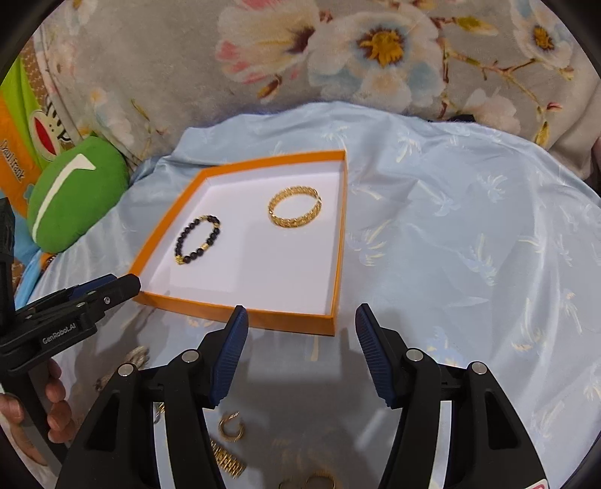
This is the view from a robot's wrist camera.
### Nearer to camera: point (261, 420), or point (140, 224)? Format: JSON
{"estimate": "point (261, 420)"}

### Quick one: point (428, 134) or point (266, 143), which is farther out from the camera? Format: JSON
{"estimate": "point (266, 143)"}

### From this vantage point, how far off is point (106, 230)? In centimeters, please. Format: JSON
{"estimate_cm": 31.7}

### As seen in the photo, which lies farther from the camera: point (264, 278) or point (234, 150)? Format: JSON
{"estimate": "point (234, 150)"}

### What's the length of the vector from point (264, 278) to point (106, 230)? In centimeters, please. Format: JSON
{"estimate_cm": 35.8}

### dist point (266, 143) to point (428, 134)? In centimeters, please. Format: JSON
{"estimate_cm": 23.2}

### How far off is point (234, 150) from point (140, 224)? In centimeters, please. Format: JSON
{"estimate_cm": 19.0}

